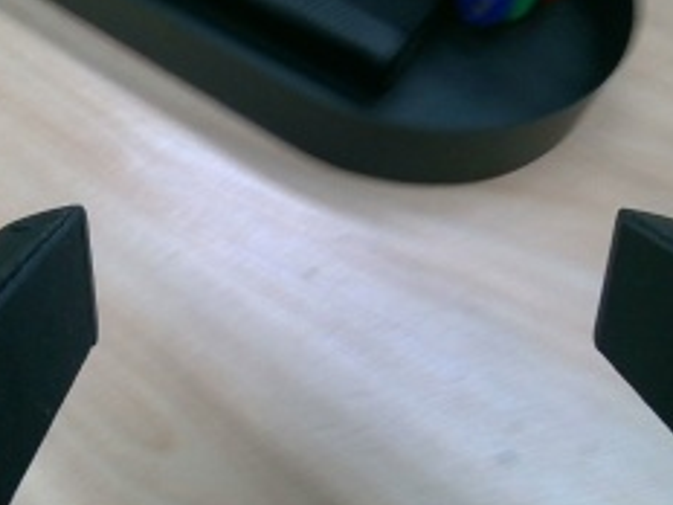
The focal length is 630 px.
depth from camera for the point at column 630, row 105
(in inches) -> Approximately 9.2 in.
From where this photo was taken, how far away is the point at column 76, row 433 (inches)? -> Approximately 6.2 in.
How far off is the point at column 445, row 419 from whoever took this picture (inches)? -> Approximately 6.8 in.
